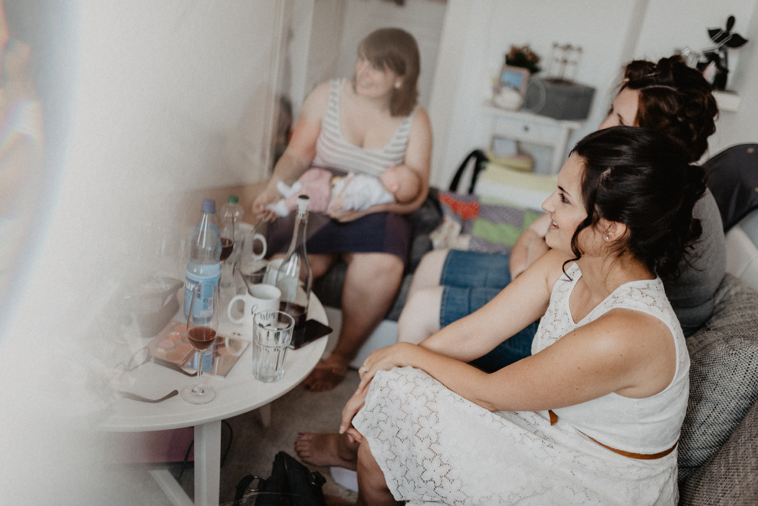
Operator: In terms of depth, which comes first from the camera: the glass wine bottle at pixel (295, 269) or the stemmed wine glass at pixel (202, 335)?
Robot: The stemmed wine glass.
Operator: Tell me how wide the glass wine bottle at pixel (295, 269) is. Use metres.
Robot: Around 0.07 meters.
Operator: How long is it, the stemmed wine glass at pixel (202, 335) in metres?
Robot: Around 0.22 meters.
